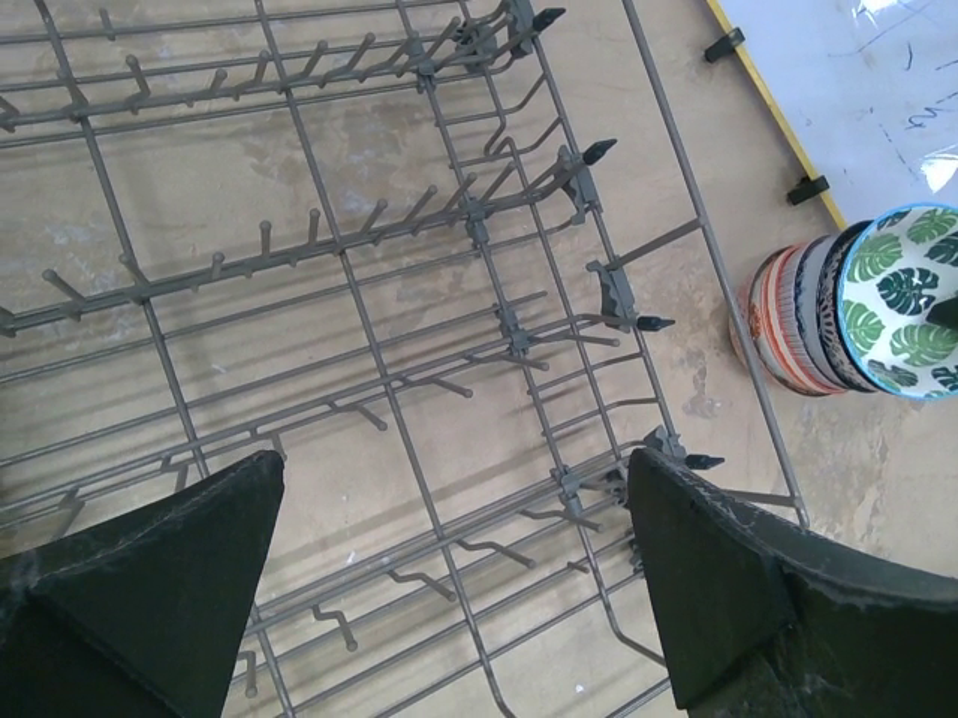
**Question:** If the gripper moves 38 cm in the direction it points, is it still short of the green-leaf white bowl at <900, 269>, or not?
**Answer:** no

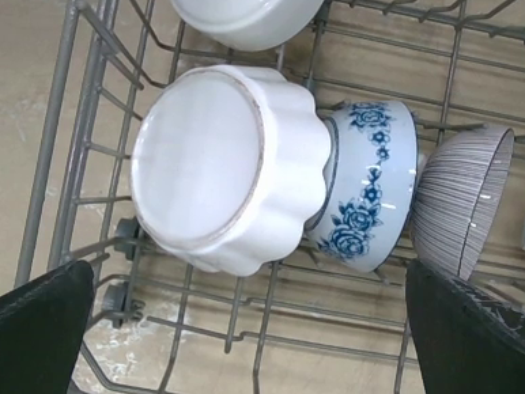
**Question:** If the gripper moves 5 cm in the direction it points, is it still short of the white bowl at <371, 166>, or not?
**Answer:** yes

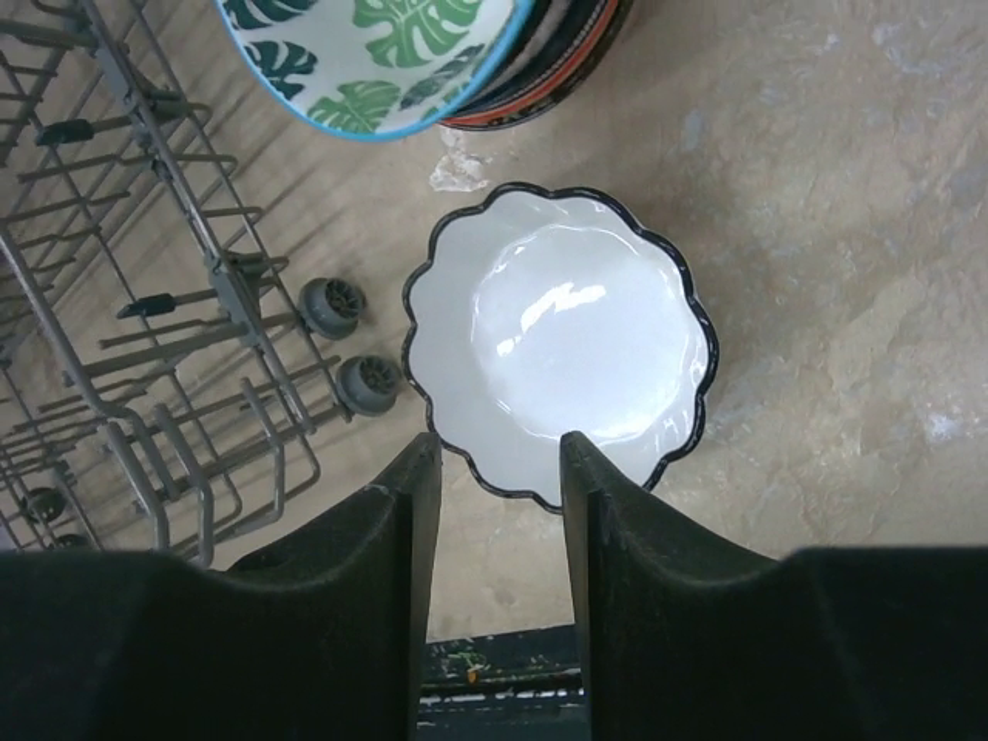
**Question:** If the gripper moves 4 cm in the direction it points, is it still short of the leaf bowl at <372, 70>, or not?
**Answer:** yes

